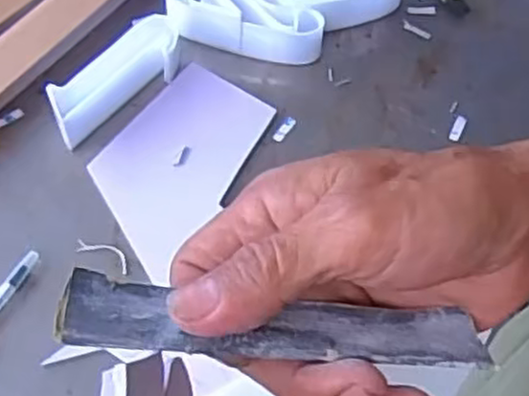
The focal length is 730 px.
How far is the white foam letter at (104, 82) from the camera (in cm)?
59.7
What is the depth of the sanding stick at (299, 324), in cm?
23.9
